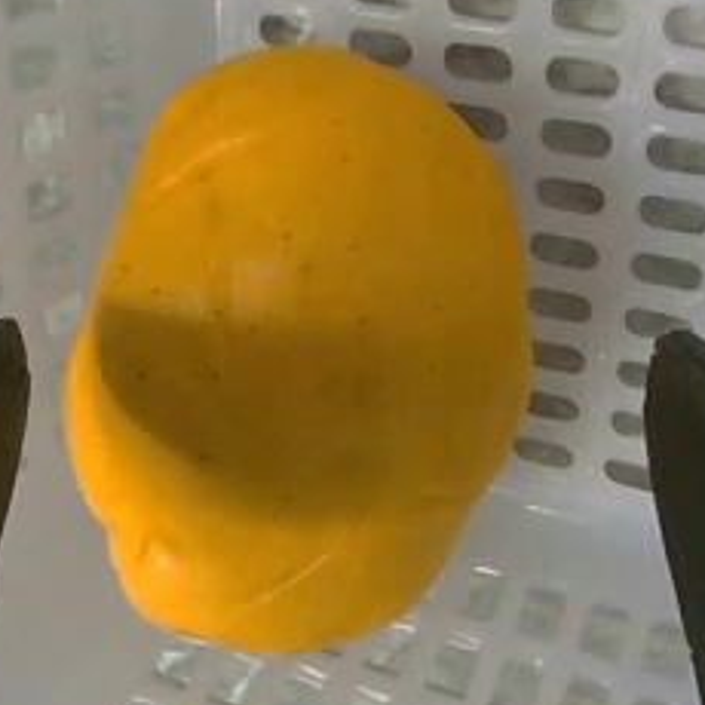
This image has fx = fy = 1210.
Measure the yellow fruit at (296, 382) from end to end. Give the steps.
Physical size: about 7.8 cm
Endpoints: (211, 639), (398, 78)
Apparent size = sqrt((398 - 211)^2 + (639 - 78)^2) = 591 px
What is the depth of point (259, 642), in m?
0.161
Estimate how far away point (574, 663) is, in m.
0.189
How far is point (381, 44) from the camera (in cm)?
18.6
